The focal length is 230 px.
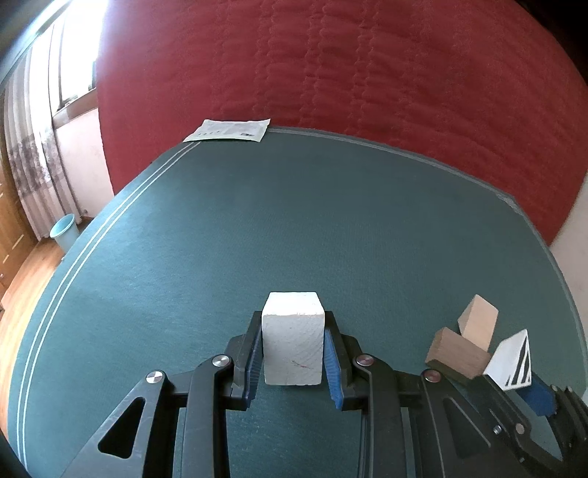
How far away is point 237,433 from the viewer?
10.1cm

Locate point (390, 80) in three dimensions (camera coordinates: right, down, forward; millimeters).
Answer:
(206, -392, 361)

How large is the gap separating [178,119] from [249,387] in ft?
2.135

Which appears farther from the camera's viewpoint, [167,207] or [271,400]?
[167,207]

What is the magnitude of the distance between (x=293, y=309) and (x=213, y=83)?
0.578 m

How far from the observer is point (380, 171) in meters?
0.327

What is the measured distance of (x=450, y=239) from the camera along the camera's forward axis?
237 mm

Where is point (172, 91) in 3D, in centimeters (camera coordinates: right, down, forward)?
(-32.9, -43.5, 41.1)

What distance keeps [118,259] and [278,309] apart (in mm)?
185

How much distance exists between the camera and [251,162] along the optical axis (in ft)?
0.996

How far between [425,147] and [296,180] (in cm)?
40.3

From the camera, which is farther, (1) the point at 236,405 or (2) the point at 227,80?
(2) the point at 227,80

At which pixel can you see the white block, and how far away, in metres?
(293, 345), 0.100 metres

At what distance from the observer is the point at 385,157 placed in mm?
369

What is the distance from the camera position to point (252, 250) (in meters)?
0.197

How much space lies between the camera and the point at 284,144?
35.7 centimetres

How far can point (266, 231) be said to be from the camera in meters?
0.213

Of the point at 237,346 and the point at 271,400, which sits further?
the point at 271,400
